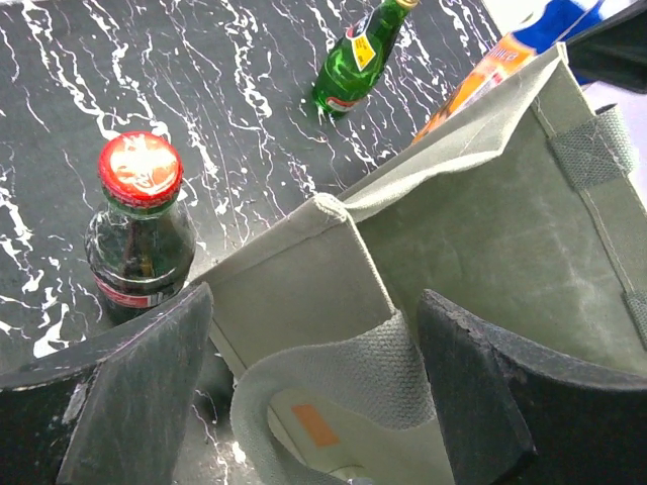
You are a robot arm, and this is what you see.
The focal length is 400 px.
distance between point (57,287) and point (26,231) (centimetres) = 5.9
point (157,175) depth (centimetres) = 13.7
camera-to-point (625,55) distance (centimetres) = 28.6
